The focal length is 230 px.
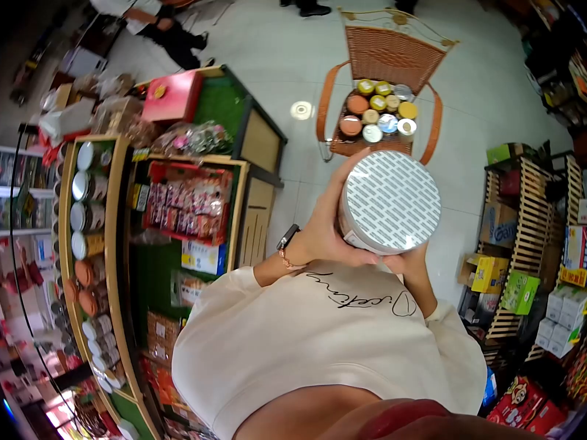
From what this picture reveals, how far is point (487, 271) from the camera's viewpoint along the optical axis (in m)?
0.998

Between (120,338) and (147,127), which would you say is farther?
(147,127)

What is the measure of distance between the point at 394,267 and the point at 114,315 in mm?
909

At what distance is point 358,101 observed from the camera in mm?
904

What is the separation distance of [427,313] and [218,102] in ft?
3.975

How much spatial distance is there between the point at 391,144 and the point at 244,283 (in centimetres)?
94.8

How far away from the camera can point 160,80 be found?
928 millimetres

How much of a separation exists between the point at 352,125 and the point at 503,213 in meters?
1.221

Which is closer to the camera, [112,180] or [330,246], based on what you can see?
[330,246]

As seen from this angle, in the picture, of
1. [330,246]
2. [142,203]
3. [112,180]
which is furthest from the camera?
[142,203]

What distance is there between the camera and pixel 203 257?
942 millimetres

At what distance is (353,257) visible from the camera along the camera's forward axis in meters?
0.216

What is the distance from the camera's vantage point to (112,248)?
0.585 meters

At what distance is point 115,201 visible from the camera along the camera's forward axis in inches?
22.55

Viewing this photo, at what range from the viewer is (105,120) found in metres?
1.064

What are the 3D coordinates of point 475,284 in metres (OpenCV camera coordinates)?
(1.152, 0.413, 1.036)

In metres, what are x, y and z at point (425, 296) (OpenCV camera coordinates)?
(0.210, 0.122, 0.299)

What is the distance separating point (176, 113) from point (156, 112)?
13.3 cm

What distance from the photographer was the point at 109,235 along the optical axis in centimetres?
56.7

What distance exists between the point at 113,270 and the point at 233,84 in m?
1.019

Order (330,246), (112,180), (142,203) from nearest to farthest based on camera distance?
1. (330,246)
2. (112,180)
3. (142,203)

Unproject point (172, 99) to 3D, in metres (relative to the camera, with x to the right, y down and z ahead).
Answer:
(-0.644, -0.634, 0.934)
